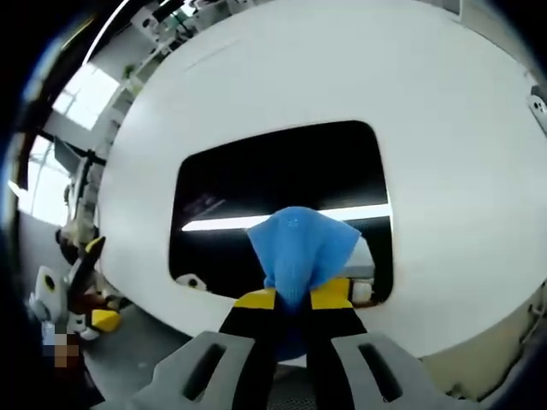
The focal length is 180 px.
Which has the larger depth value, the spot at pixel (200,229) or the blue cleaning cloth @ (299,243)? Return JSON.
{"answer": "spot at pixel (200,229)"}
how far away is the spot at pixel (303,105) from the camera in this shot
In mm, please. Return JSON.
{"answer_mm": 170}
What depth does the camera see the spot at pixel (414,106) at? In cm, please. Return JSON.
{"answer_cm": 12.9}
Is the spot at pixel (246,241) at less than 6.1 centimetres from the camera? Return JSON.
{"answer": false}
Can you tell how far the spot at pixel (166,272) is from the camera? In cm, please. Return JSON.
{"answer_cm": 18.4}
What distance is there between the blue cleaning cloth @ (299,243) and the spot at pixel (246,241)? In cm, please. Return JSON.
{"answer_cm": 6.5}
